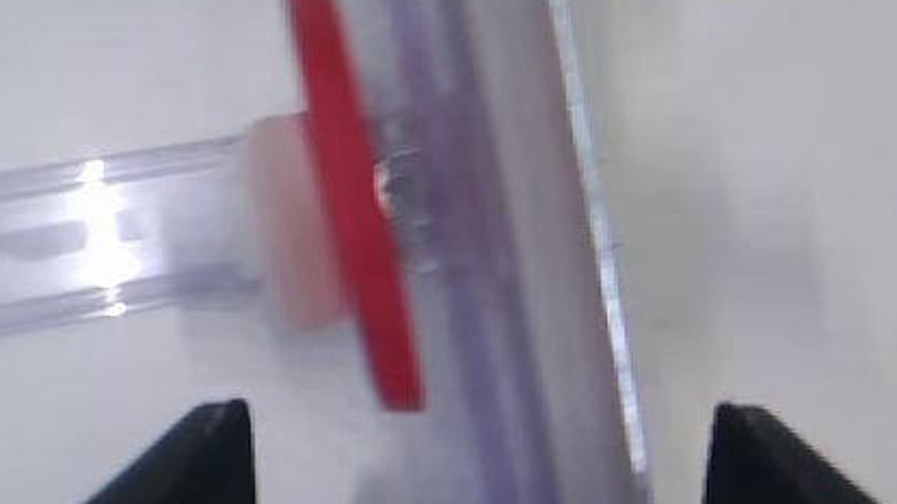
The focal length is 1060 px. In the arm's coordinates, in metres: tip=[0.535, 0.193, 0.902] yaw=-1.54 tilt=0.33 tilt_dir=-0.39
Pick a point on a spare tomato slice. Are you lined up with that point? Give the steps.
Spare tomato slice: at (353, 249)
Going straight down, the gripper lands at: (436, 352)
Gap right in the image ~ -0.012 m
Gap up in the image ~ 0.017 m
Image right, in the arm's axes = (cos(yaw), sin(yaw)) = (cos(-1.54), sin(-1.54)) = (0.031, -1.000)
Image up, in the arm's axes = (-sin(yaw), cos(yaw)) = (1.000, 0.031)
Move = gap right * image right + gap up * image up = -0.012 * (0.031, -1.000) + 0.017 * (1.000, 0.031) = (0.017, 0.013) m
New position = tip + move = (0.535, 0.193) + (0.017, 0.013) = (0.552, 0.206) m
Length of the move = sqrt(0.017**2 + 0.013**2) = 0.021 m
Lined up (within 0.02 m)? 0.021 >= 0.02, so no
